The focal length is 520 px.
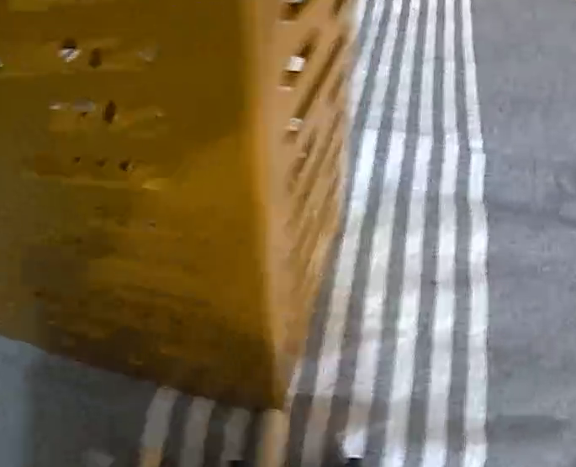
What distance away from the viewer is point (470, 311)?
0.479 ft

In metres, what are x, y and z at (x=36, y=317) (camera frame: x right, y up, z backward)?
(-0.069, -0.020, -0.129)

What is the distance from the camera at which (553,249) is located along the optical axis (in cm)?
16.2

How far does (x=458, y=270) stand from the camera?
0.157 meters

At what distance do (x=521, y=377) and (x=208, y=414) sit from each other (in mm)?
87

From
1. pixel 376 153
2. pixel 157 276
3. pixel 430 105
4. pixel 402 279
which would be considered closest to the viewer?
pixel 157 276

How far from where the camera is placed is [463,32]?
0.275 m

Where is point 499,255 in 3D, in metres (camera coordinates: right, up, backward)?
(0.069, -0.005, -0.160)

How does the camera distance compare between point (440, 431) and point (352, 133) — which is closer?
point (440, 431)

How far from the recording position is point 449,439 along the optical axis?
0.392 feet

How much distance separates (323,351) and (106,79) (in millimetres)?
94

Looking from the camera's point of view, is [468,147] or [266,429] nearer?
[266,429]

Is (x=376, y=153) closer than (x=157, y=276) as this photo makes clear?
No

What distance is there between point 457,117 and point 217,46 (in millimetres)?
170

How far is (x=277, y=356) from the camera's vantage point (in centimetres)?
11.4

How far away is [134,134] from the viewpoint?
0.259 feet

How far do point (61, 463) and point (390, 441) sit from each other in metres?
0.088

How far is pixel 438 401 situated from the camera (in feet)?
0.417

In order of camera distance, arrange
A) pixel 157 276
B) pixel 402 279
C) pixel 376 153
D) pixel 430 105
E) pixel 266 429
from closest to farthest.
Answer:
pixel 157 276
pixel 266 429
pixel 402 279
pixel 376 153
pixel 430 105

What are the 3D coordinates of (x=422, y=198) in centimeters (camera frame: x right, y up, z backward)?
(4.7, 1.3, -17.9)

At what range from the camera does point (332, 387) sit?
132 millimetres
